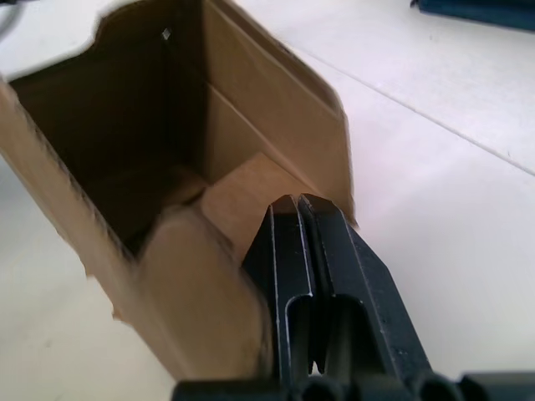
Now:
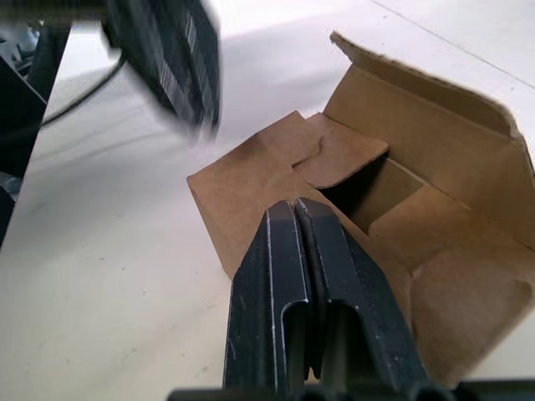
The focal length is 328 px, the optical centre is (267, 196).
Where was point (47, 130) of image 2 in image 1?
out of view
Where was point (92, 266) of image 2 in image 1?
out of view
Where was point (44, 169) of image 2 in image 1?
out of view
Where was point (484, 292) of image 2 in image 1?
[252, 209]
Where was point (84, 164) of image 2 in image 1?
out of view
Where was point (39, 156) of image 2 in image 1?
out of view
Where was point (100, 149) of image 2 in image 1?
out of view
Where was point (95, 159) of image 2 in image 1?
out of view
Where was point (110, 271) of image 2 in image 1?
out of view
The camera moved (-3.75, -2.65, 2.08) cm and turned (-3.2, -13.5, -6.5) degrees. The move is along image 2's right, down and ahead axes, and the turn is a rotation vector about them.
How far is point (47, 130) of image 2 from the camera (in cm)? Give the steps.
Match in image 1: out of view, so can't triangulate
Depth ≈ 27.9 cm
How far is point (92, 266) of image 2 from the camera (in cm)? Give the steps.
Match in image 1: out of view, so can't triangulate
Depth ≈ 18.2 cm
